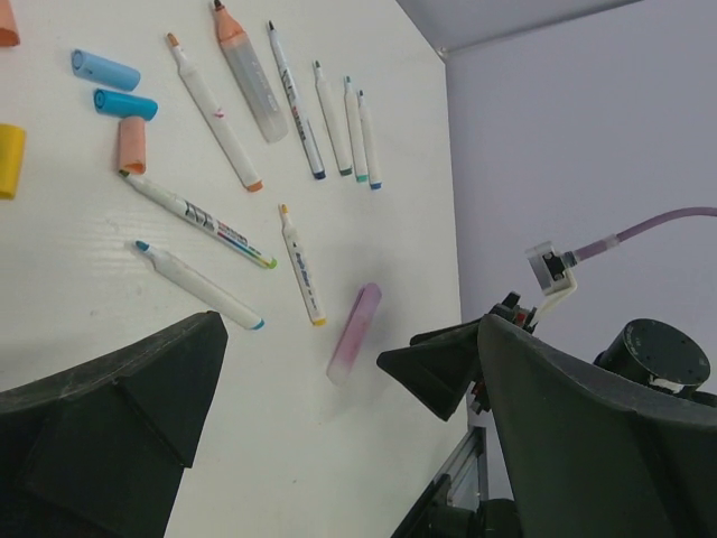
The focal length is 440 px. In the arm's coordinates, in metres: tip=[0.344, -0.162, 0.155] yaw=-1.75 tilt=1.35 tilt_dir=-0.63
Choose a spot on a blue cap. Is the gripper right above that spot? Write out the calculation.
Blue cap: at (93, 67)
Where the gripper would land: (90, 327)
Gap right in the picture ≈ -0.021 m
Gap up in the picture ≈ 0.128 m
Picture right, in the arm's axes = (cos(yaw), sin(yaw)) = (cos(-1.75), sin(-1.75)) = (-0.178, -0.984)
Picture up, in the arm's axes = (-sin(yaw), cos(yaw)) = (0.984, -0.178)
Move = gap right × picture right + gap up × picture up = -0.021 × (-0.178, -0.984) + 0.128 × (0.984, -0.178) = (0.130, -0.002) m
New position = tip + move = (0.344, -0.162) + (0.130, -0.002) = (0.474, -0.164) m
Distance to move = √(0.130² + (-0.002)²) = 0.130 m
Lined up (within 0.02 m)? 0.130 ≥ 0.02, so no
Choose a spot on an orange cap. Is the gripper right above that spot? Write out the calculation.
Orange cap: at (132, 145)
Where the gripper would land: (90, 327)
Gap right in the picture ≈ 0.003 m
Gap up in the picture ≈ 0.097 m
Picture right, in the arm's axes = (cos(yaw), sin(yaw)) = (cos(-1.75), sin(-1.75)) = (-0.178, -0.984)
Picture up, in the arm's axes = (-sin(yaw), cos(yaw)) = (0.984, -0.178)
Move = gap right × picture right + gap up × picture up = 0.003 × (-0.178, -0.984) + 0.097 × (0.984, -0.178) = (0.095, -0.020) m
New position = tip + move = (0.344, -0.162) + (0.095, -0.020) = (0.439, -0.182) m
Distance to move = √(0.095² + (-0.020)²) = 0.097 m
Lined up (within 0.02 m)? 0.097 ≥ 0.02, so no
